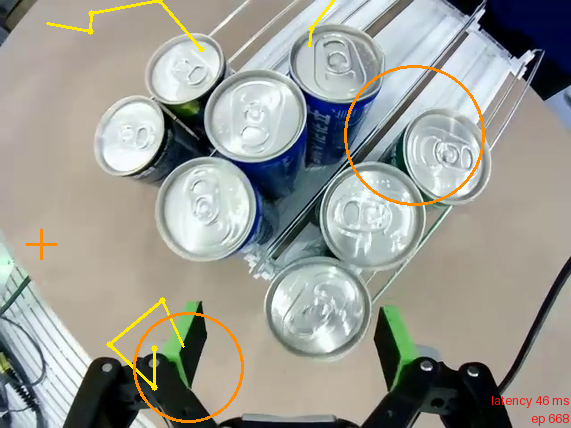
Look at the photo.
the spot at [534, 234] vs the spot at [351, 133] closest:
The spot at [351, 133]
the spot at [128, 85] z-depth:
31 centimeters
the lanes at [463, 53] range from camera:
28 centimeters
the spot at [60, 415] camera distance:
44 centimeters
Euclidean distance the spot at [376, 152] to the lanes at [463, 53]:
17 centimeters
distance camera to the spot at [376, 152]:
29 centimeters
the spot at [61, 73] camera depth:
32 centimeters
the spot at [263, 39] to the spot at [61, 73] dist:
28 centimeters
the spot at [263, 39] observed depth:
30 centimeters
